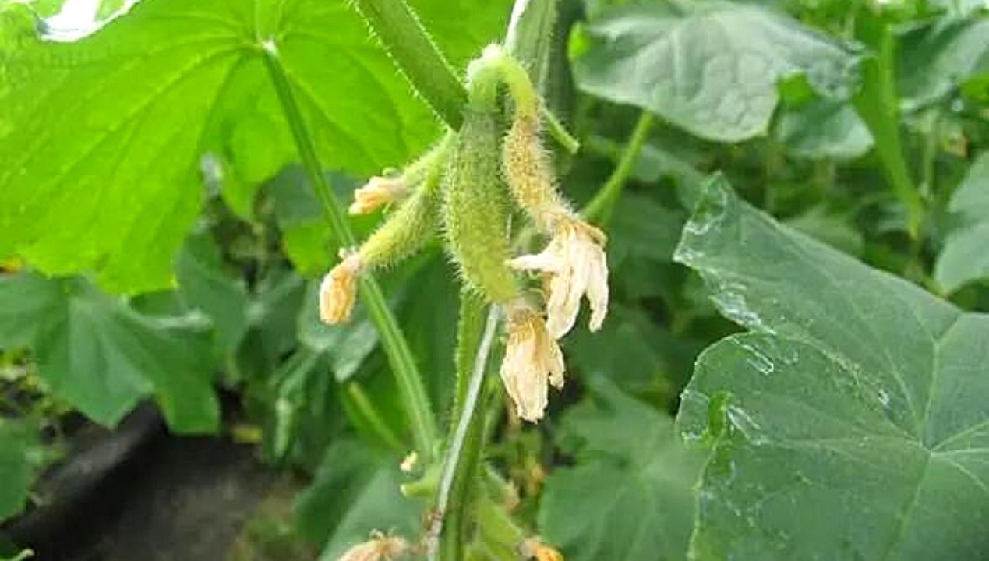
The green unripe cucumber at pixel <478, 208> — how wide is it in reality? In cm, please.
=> about 1.5 centimeters
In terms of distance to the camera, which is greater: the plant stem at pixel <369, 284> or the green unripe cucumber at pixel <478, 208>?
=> the plant stem
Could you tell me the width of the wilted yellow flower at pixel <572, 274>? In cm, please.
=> about 2.1 centimeters
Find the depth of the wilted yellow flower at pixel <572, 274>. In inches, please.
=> about 21.3 inches
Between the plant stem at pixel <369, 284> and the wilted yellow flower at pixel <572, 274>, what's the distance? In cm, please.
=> about 20.1 centimeters
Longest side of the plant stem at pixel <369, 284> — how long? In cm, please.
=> about 13.0 centimeters
